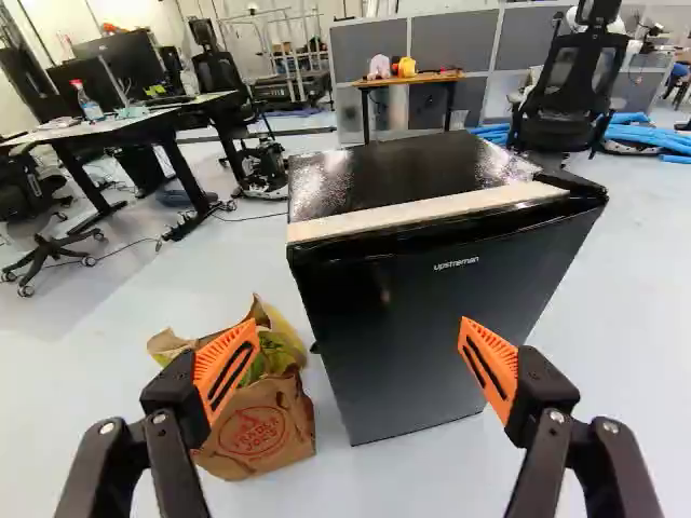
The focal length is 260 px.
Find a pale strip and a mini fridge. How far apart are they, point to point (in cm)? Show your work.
Pale strip: pixel (430, 209), depth ≈ 36.6 cm
Mini fridge: pixel (418, 232), depth ≈ 33.8 cm
Difference across the image ≈ 4.3 cm
Depth difference = 36.6 − 33.8 = 2.8 cm
Total distance = √(difference across the image² + depth difference²) = √(4.3² + 2.8²) = 5.1 cm
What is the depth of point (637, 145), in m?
2.291
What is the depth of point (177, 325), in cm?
125.6
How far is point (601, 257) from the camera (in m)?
1.341
